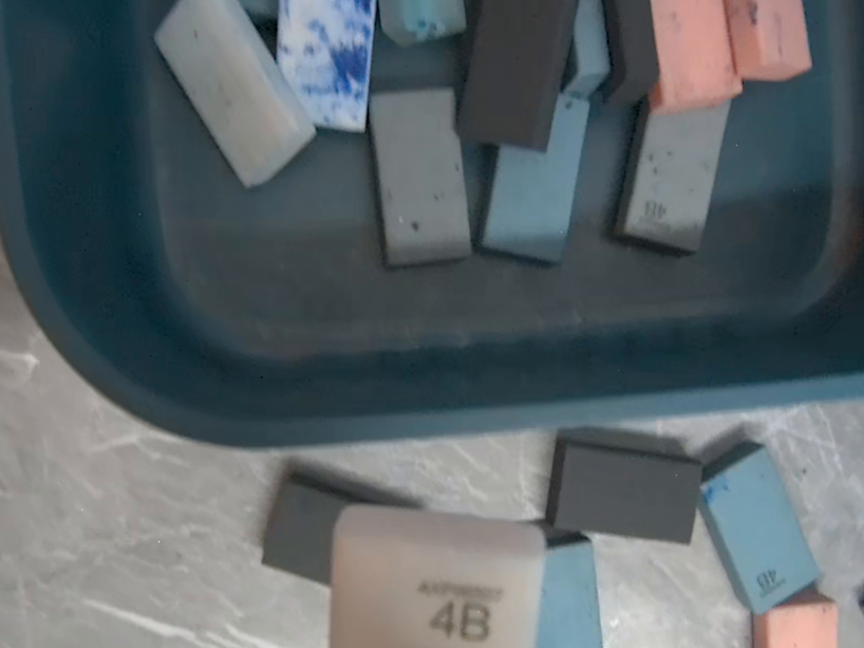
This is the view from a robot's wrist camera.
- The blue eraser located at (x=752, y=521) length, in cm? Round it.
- 5 cm
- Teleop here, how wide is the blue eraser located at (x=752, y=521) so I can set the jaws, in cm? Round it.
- 3 cm
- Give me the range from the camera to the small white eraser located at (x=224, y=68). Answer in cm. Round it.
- 18 cm
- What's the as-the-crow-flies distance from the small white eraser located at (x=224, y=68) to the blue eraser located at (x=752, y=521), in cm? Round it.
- 20 cm
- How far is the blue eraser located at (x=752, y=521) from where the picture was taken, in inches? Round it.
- 9 in
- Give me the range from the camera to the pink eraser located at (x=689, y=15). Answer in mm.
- 197 mm
